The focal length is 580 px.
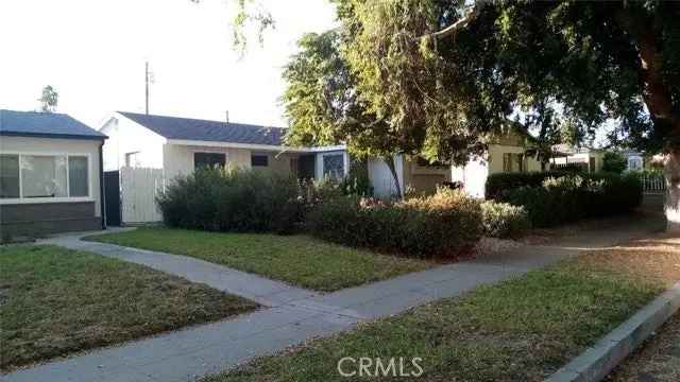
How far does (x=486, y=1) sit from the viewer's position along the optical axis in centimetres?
1204

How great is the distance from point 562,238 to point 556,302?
847 centimetres

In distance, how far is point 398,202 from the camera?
1242 cm

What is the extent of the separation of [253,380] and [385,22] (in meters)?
8.56

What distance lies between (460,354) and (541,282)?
12.3ft

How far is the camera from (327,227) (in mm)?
12266

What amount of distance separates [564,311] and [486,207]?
7899 millimetres

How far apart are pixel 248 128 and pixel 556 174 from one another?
533 inches

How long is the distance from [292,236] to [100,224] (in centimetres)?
709

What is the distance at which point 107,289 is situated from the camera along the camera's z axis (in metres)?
7.55

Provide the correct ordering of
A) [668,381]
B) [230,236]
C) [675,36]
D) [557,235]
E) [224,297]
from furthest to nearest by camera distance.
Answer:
[557,235], [230,236], [675,36], [224,297], [668,381]

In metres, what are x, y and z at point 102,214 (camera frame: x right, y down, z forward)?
(-7.06, 0.71, 17.36)

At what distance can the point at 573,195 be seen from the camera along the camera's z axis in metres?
18.4

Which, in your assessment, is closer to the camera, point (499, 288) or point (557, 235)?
point (499, 288)

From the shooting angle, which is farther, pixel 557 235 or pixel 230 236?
pixel 557 235

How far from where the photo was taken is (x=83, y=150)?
56.0 feet

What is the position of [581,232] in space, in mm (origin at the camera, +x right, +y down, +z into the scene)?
(6688, 1161, 16156)

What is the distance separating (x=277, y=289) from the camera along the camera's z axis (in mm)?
8109

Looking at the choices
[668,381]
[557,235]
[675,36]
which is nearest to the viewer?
[668,381]

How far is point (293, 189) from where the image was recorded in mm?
14422

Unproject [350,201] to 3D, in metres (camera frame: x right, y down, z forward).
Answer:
(0.22, 0.22, 12.61)

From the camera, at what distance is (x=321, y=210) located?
12.6 metres

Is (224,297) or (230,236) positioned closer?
(224,297)
